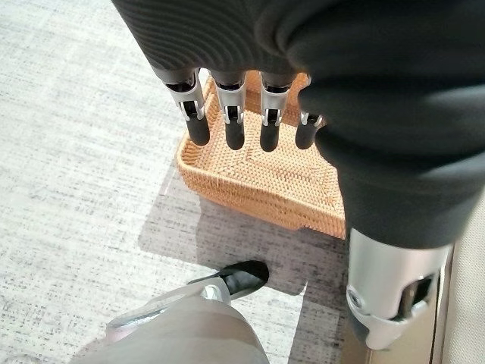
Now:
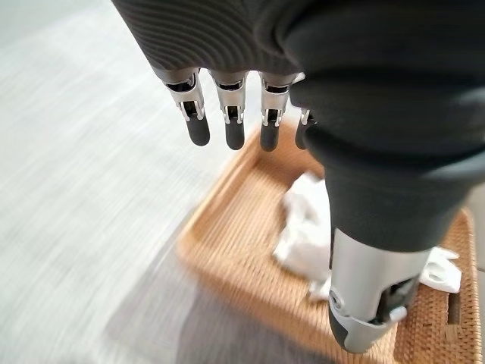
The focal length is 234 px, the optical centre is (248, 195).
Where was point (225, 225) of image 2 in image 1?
[209, 147]
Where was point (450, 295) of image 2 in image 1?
hidden
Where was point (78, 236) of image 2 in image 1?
[88, 183]
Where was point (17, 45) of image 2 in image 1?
out of view
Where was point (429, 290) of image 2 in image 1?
hidden
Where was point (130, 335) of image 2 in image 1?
[158, 244]
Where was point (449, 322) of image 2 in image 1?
hidden
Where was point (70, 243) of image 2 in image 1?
[83, 189]
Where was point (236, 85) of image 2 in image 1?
on the gripper
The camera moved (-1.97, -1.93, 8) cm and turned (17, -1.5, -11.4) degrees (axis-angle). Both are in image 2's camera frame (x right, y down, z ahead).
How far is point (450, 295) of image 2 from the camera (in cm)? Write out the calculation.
Match in image 1: hidden, so can't triangulate
Depth by eye ≈ 33.2 cm
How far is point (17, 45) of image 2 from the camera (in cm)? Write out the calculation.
Match in image 1: out of view, so can't triangulate
Depth by eye ≈ 69.3 cm
